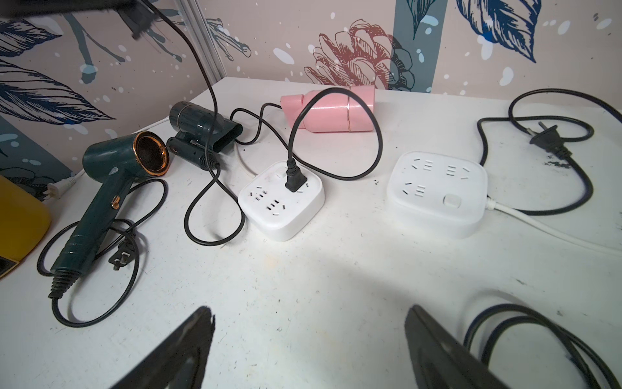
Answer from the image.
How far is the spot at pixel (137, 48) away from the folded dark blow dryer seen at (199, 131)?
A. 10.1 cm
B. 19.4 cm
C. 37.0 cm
C. 37.0 cm

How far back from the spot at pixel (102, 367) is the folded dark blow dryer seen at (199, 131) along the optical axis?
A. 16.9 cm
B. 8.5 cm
A. 16.9 cm

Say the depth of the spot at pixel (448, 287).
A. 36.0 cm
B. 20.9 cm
B. 20.9 cm

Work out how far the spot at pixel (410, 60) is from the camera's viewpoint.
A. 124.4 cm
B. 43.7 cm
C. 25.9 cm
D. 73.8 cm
B. 43.7 cm

